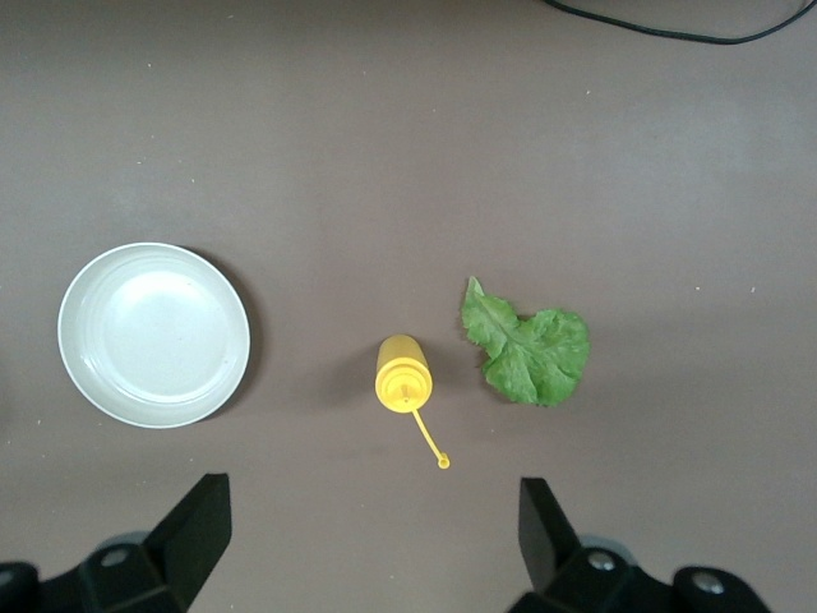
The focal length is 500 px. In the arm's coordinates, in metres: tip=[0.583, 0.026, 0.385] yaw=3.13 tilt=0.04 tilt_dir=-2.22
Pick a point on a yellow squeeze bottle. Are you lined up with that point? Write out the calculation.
Yellow squeeze bottle: at (404, 383)
Spot straight below the gripper: (390, 333)
Offset right in the picture ≈ 0.012 m
Offset up in the picture ≈ -0.021 m
Picture right, in the arm's axes = (cos(yaw), sin(yaw)) = (cos(3.13), sin(3.13)) = (-1.000, 0.012)
Picture up, in the arm's axes = (-sin(yaw), cos(yaw)) = (-0.012, -1.000)
Move = offset right × picture right + offset up × picture up = 0.012 × (-1.000, 0.012) + (-0.021) × (-0.012, -1.000) = (-0.012, 0.021) m
New position = tip + move = (0.583, 0.026) + (-0.012, 0.021) = (0.571, 0.047) m
Distance to move = √((-0.012)² + 0.021²) = 0.024 m
Lined up (within 0.02 m)? 0.024 ≥ 0.02, so no
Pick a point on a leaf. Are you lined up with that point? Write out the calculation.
Leaf: at (538, 354)
Spot straight below the gripper: (390, 333)
Offset right in the picture ≈ 0.162 m
Offset up in the picture ≈ -0.024 m
Picture right, in the arm's axes = (cos(yaw), sin(yaw)) = (cos(3.13), sin(3.13)) = (-1.000, 0.012)
Picture up, in the arm's axes = (-sin(yaw), cos(yaw)) = (-0.012, -1.000)
Move = offset right × picture right + offset up × picture up = 0.162 × (-1.000, 0.012) + (-0.024) × (-0.012, -1.000) = (-0.162, 0.026) m
New position = tip + move = (0.583, 0.026) + (-0.162, 0.026) = (0.421, 0.052) m
Distance to move = √((-0.162)² + 0.026²) = 0.164 m
Lined up (within 0.02 m)? 0.164 ≥ 0.02, so no
